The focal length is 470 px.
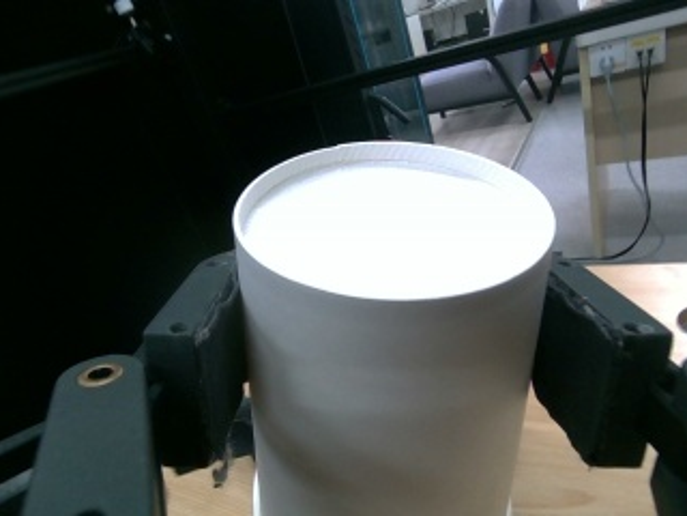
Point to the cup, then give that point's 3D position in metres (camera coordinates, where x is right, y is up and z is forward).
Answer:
(387, 323), at (0.006, -0.009, 0.065)

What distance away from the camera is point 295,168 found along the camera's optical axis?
0.323 feet

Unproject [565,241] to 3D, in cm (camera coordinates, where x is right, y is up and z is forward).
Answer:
(82.1, 5.9, 171.4)

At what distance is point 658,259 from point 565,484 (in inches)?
58.16

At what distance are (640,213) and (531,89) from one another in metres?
2.180

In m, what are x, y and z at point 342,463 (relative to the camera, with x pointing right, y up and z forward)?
(0.000, -0.034, 0.078)

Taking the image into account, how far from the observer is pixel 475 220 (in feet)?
0.273

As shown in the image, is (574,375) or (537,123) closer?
(574,375)

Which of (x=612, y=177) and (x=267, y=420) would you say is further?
(x=612, y=177)

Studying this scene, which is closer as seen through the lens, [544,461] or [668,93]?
[544,461]

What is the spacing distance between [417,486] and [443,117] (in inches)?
158.58

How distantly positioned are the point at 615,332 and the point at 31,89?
1254 mm

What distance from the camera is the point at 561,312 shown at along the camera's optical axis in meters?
0.082

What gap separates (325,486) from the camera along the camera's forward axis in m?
0.082

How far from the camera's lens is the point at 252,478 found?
35.3 cm

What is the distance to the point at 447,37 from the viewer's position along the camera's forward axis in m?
5.298

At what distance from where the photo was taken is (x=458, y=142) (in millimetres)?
3153

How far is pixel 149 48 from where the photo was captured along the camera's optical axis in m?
1.257
